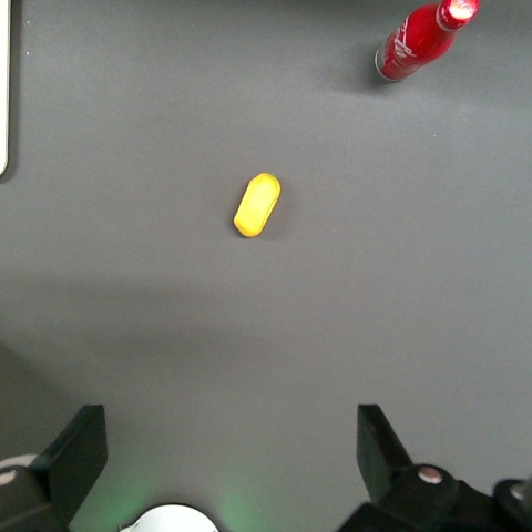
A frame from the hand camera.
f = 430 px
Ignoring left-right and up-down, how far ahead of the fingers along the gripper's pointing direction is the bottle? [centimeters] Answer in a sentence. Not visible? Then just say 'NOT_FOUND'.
It's 28.7 cm.
